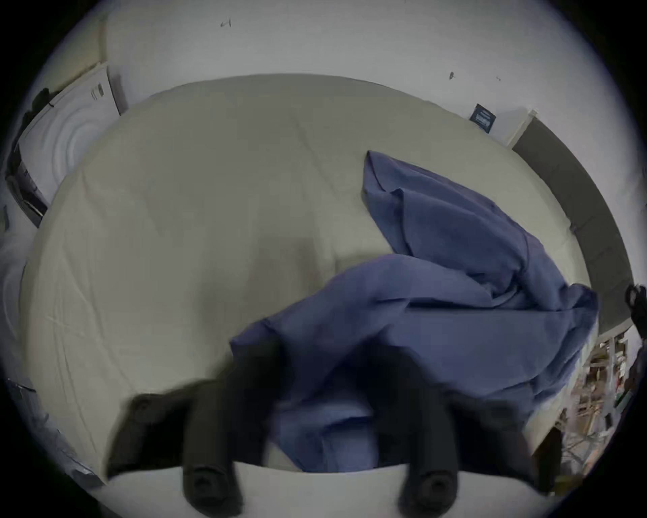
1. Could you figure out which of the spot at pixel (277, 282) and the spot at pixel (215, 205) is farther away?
Between the spot at pixel (277, 282) and the spot at pixel (215, 205), the one lying at greater depth is the spot at pixel (215, 205).
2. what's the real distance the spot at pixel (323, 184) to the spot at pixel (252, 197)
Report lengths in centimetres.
A string stretched from the spot at pixel (323, 184) to the spot at pixel (252, 197) would measure 6.7 cm.
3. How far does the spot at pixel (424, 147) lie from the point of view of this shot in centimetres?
The z-distance from the camera to the spot at pixel (424, 147) is 26.0 cm.
